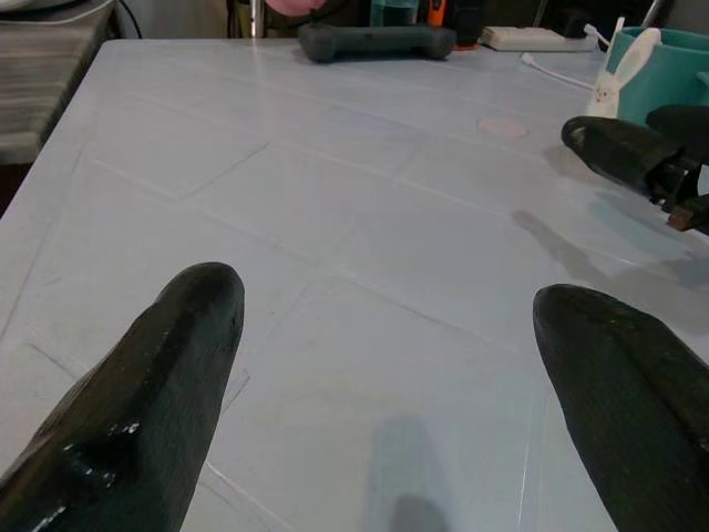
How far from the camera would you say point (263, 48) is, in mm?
Roughly 581 mm
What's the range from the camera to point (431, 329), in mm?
Roughly 200 mm
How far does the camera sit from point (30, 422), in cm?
Roughly 15.2 cm
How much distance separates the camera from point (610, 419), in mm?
Roughly 73 mm
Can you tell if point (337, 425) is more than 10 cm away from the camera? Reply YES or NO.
YES
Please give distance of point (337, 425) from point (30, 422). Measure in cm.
Roughly 10.4 cm
